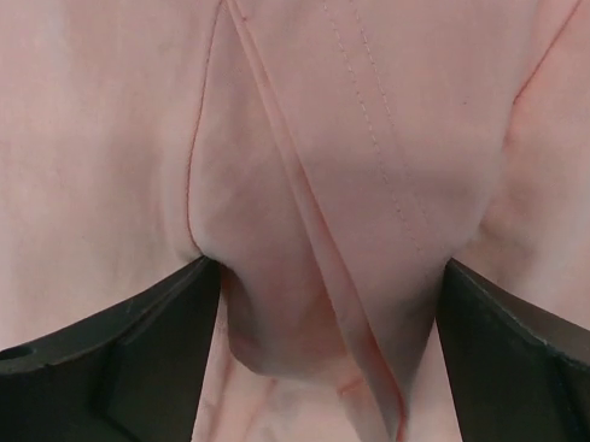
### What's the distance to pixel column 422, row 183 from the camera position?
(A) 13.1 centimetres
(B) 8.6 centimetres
A

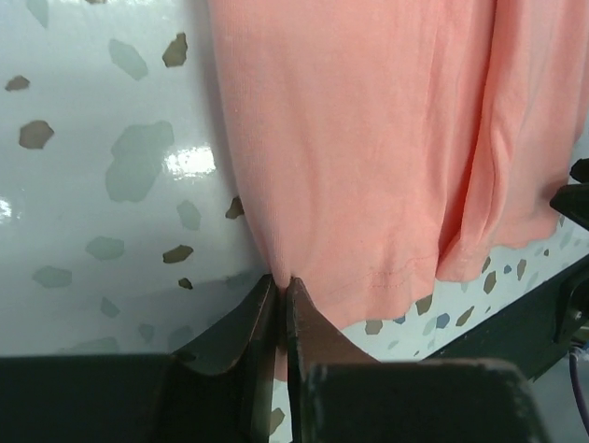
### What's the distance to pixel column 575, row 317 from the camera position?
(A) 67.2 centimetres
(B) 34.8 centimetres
B

